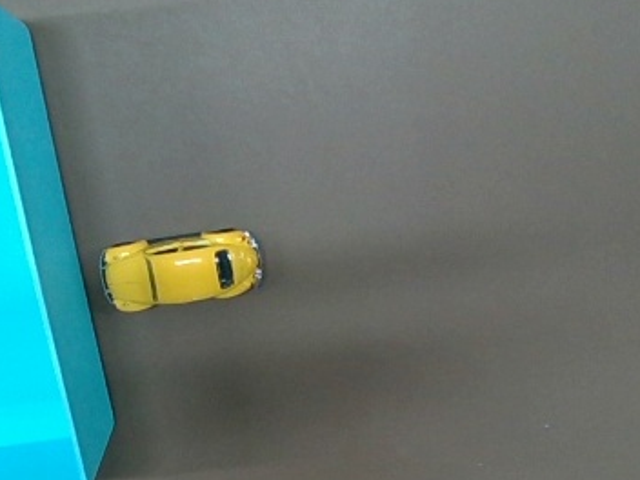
point column 380, row 210 to point column 179, row 259 straight line (mm):
144
sensor-to-point column 179, row 259 distance (mm):
462
point column 380, row 210 camera range (mm):
497
direct distance point column 306, row 370–point column 495, row 380 (mm):
140
sensor-to-point column 613, row 250 distance (mm):
509
depth to point column 495, row 380 (mm):
523
point column 306, row 370 depth (mm):
516
